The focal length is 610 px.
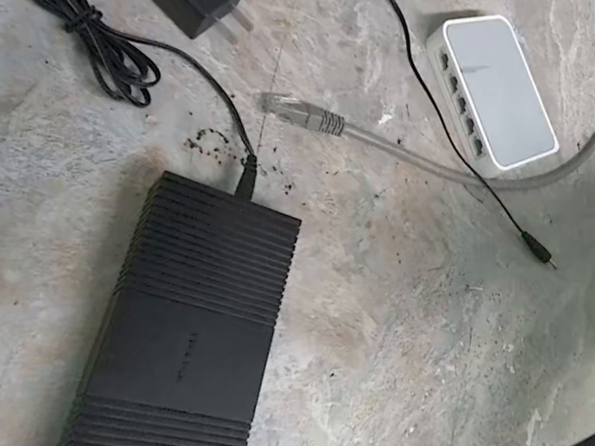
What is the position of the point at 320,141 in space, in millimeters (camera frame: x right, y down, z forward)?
(15, -44, 365)

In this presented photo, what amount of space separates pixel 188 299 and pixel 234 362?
0.105ft

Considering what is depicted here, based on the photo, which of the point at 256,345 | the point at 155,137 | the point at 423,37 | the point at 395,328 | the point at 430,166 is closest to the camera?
the point at 256,345

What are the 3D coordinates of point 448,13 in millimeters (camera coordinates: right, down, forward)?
(108, -143, 430)

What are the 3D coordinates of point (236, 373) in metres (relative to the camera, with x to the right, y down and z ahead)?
(-0.022, 0.060, 0.292)

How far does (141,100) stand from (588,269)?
0.313 metres

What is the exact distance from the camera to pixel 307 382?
329mm

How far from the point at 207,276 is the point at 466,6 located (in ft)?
0.900

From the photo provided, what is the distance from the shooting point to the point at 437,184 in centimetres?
38.9

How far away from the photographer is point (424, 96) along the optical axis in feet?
1.320

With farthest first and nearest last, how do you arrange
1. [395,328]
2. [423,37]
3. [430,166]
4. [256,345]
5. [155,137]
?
[423,37] → [430,166] → [395,328] → [155,137] → [256,345]

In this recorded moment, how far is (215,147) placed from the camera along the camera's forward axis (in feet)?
1.119

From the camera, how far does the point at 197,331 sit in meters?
0.290

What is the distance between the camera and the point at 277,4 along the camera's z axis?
376 millimetres

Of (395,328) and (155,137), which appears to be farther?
(395,328)

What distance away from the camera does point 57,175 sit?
31.2cm

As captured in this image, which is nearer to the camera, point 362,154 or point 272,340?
point 272,340

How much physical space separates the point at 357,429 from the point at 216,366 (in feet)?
0.290

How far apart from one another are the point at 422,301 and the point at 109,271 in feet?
0.534

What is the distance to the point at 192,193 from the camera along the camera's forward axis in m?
0.302

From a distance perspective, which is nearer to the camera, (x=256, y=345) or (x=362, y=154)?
(x=256, y=345)

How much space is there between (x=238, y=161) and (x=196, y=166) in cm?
2.1

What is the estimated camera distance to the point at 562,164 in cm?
44.0
